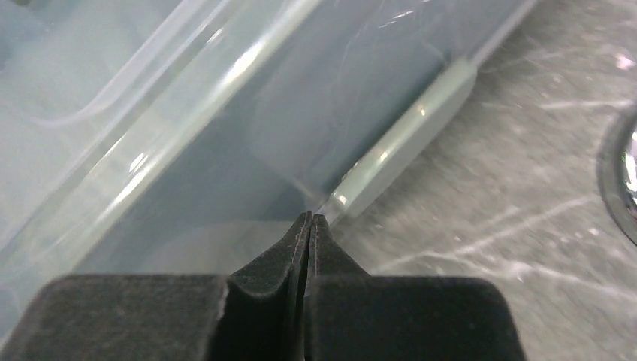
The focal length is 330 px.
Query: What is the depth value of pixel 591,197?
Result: 0.242 m.
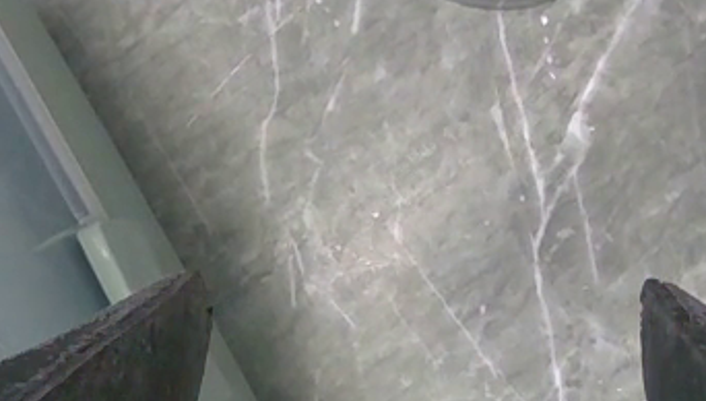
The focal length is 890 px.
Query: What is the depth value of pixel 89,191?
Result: 0.388 m.
